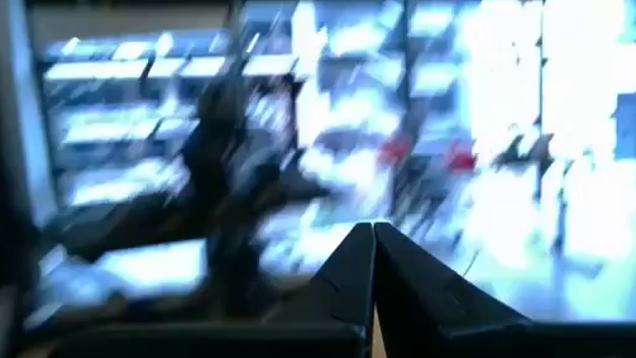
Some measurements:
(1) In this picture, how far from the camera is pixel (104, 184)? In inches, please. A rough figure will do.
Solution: Approximately 140 in.
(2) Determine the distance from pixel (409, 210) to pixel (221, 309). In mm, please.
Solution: Just about 3202 mm.
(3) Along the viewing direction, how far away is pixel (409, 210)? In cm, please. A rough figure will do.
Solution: About 381 cm from the camera.
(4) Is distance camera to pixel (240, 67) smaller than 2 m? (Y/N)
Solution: N
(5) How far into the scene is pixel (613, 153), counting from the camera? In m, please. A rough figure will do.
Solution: 3.73 m from the camera.
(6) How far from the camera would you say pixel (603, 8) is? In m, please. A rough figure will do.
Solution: About 3.59 m from the camera.
